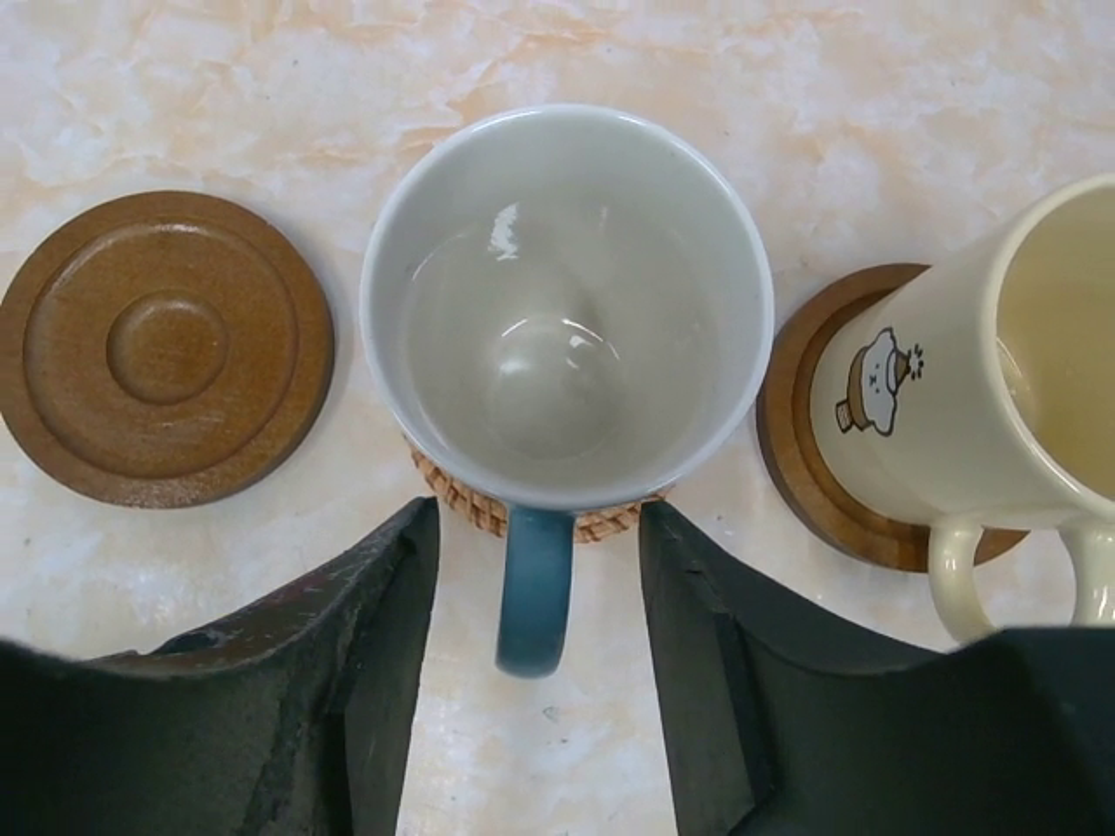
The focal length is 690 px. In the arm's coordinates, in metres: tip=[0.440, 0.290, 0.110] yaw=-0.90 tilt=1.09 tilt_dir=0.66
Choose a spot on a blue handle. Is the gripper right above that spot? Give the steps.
Blue handle: at (540, 535)
Going straight down, the gripper lands at: (540, 516)
Gap right in the image ≈ 0.000 m
Gap up in the image ≈ -0.005 m
Image right, in the arm's axes = (cos(yaw), sin(yaw)) = (cos(-0.90), sin(-0.90)) = (0.622, -0.783)
Image up, in the arm's axes = (-sin(yaw), cos(yaw)) = (0.783, 0.622)
Move = gap right · image right + gap up · image up = 0.000 · (0.622, -0.783) + (-0.005) · (0.783, 0.622) = (-0.004, -0.003) m
Target = tip + move = (0.440, 0.290) + (-0.004, -0.003) = (0.436, 0.287) m
Distance to move = √((-0.004)² + (-0.003)²) = 0.005 m
Lined up (within 0.02 m)? 0.005 < 0.02, so yes
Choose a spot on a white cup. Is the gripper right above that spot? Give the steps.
White cup: at (547, 270)
Going straight down, the gripper lands at: (540, 516)
Gap right in the image ≈ 0.001 m
Gap up in the image ≈ 0.061 m
Image right, in the arm's axes = (cos(yaw), sin(yaw)) = (cos(-0.90), sin(-0.90)) = (0.622, -0.783)
Image up, in the arm's axes = (-sin(yaw), cos(yaw)) = (0.783, 0.622)
Move = gap right · image right + gap up · image up = 0.001 · (0.622, -0.783) + 0.061 · (0.783, 0.622) = (0.048, 0.037) m
Target = tip + move = (0.440, 0.290) + (0.048, 0.037) = (0.488, 0.327) m
Distance to move = √(0.048² + 0.037²) = 0.061 m
Lined up (within 0.02 m)? 0.061 ≥ 0.02, so no
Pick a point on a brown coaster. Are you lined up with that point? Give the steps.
Brown coaster: at (168, 326)
Going straight down, the gripper lands at: (540, 516)
Gap right in the image ≈ -0.128 m
Gap up in the image ≈ 0.069 m
Image right, in the arm's axes = (cos(yaw), sin(yaw)) = (cos(-0.90), sin(-0.90)) = (0.622, -0.783)
Image up, in the arm's axes = (-sin(yaw), cos(yaw)) = (0.783, 0.622)
Move = gap right · image right + gap up · image up = -0.128 · (0.622, -0.783) + 0.069 · (0.783, 0.622) = (-0.026, 0.143) m
Target = tip + move = (0.440, 0.290) + (-0.026, 0.143) = (0.414, 0.433) m
Distance to move = √((-0.026)² + 0.143²) = 0.145 m
Lined up (within 0.02 m)? 0.145 ≥ 0.02, so no
